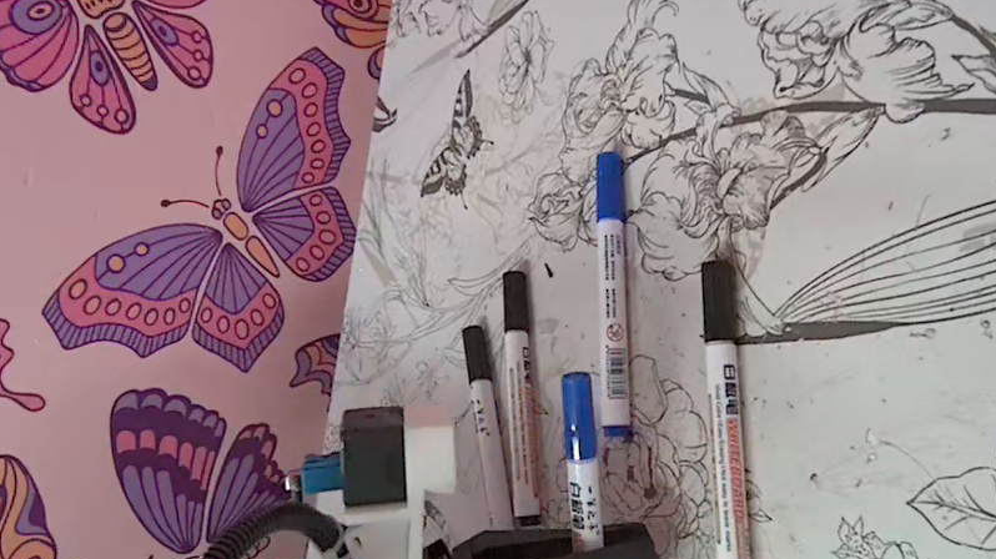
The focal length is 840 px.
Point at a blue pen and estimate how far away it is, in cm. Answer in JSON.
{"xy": [612, 162], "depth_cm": 43.6}
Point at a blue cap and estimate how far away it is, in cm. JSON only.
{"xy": [578, 381], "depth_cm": 40.3}
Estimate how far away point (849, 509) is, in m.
0.324
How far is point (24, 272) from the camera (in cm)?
62.3
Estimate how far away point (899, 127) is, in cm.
32.2
